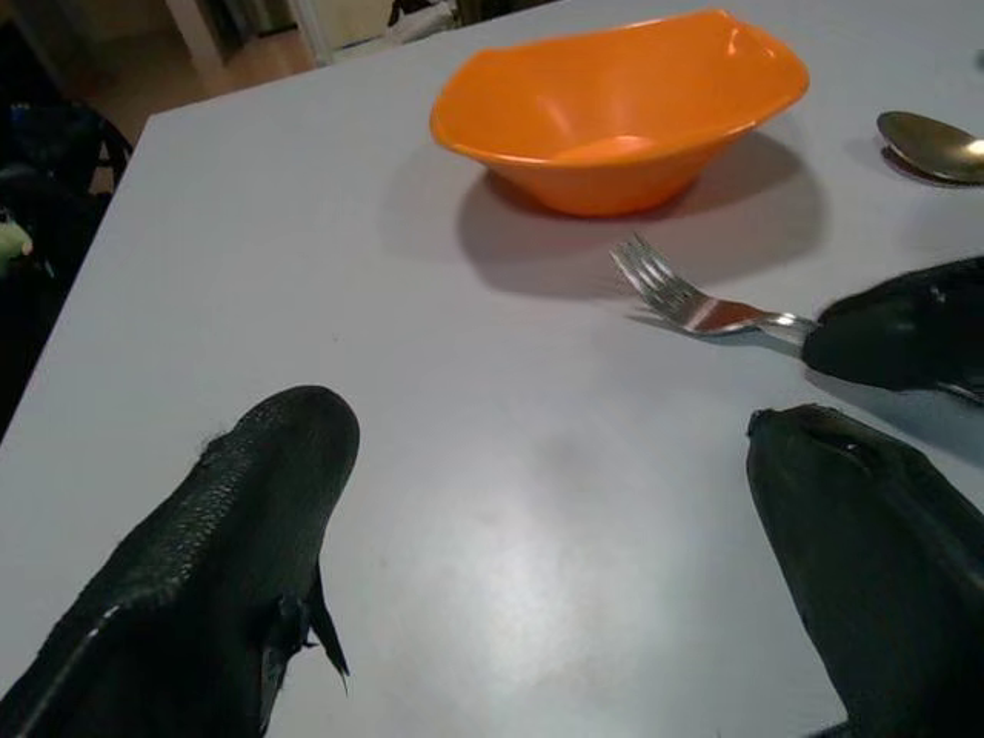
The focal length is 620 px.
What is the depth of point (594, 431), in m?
0.225
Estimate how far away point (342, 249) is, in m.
0.337
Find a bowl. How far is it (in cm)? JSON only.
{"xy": [603, 122], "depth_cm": 34.7}
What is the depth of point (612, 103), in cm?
34.5
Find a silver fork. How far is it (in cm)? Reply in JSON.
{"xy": [698, 314], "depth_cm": 25.7}
